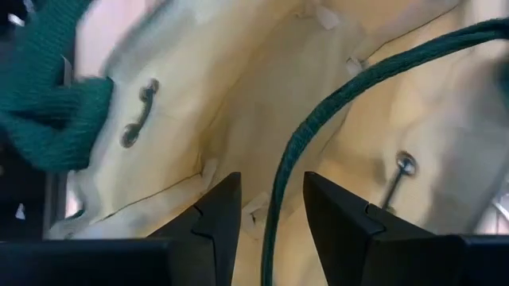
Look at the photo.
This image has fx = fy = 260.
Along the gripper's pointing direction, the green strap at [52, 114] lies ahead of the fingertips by 9.5 cm.
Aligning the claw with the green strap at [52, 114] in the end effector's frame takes 16.5 cm left and 0.5 cm up.
